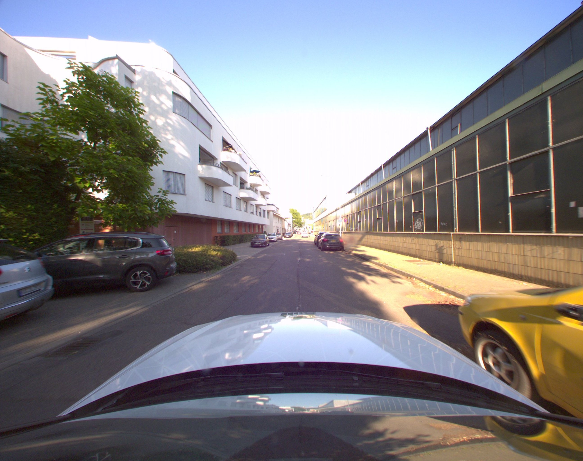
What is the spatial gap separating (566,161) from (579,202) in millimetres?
886

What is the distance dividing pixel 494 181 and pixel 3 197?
1579 centimetres

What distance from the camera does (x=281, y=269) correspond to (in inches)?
351

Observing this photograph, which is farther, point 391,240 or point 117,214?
point 391,240

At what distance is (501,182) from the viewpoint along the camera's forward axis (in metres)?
6.15

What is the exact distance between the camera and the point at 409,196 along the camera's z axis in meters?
11.2

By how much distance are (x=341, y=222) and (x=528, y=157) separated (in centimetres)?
2270

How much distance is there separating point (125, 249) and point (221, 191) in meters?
17.9

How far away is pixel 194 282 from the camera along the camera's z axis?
7.28 m

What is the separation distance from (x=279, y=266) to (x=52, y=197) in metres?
9.67

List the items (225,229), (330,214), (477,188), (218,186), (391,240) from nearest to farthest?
(477,188)
(391,240)
(218,186)
(225,229)
(330,214)

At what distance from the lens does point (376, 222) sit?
1593 centimetres

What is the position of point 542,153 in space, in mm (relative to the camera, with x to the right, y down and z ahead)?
(5747, -1735, 5084)

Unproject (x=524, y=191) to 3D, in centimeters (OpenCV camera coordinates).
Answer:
(577, -93, 549)

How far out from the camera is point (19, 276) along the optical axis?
12.4 ft

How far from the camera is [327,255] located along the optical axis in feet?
46.0

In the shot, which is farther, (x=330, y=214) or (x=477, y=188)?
(x=330, y=214)

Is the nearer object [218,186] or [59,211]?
[59,211]

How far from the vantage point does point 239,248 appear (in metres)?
22.1

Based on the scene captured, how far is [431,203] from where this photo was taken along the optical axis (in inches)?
366

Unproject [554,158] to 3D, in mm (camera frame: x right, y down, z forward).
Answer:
(5742, -1555, 4841)

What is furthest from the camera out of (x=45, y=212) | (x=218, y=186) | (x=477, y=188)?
(x=218, y=186)

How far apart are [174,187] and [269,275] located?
12.3 metres
